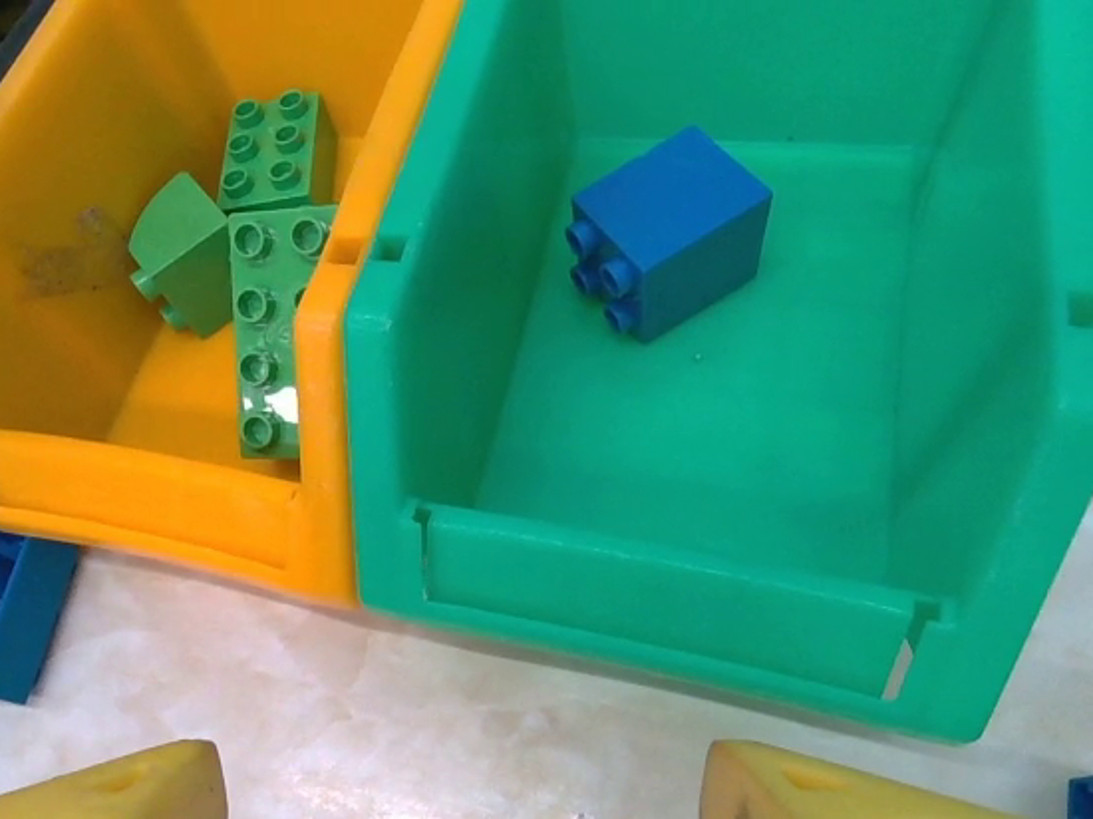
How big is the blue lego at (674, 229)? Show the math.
Physical size ≈ 5.1 cm
Edges: (579, 287), (758, 179)
Size in pixels = √((758 - 579)² + (287 - 179)²) = 209 px
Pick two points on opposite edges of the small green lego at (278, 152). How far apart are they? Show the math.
Physical size ≈ 3.5 cm
Edges: (227, 148), (334, 157)
Size in pixels = √((334 - 227)² + (157 - 148)²) = 107 px
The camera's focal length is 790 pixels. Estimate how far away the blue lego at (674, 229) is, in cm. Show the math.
Depth = focal length · physical size / size in pixels = 790 · 5.1 / 209 = 19.3 cm
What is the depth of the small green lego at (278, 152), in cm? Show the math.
Depth = focal length · physical size / size in pixels = 790 · 3.5 / 107 = 25.8 cm
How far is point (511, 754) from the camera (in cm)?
18.1
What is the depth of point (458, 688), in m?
0.190
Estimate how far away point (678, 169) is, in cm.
19.8
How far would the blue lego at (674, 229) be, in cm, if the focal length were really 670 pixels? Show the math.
Depth = focal length · physical size / size in pixels = 670 · 5.1 / 209 = 16.3 cm
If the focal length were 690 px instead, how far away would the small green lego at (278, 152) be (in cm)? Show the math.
Depth = focal length · physical size / size in pixels = 690 · 3.5 / 107 = 22.6 cm
